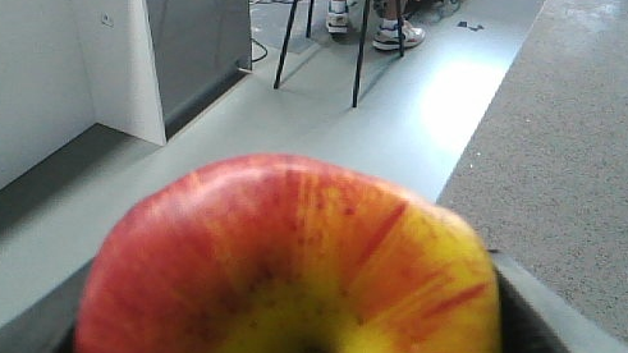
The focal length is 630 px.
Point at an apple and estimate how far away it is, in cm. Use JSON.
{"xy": [284, 308], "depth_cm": 9.0}
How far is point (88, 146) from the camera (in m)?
2.29
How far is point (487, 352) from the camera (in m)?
0.09
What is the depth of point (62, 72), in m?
2.19
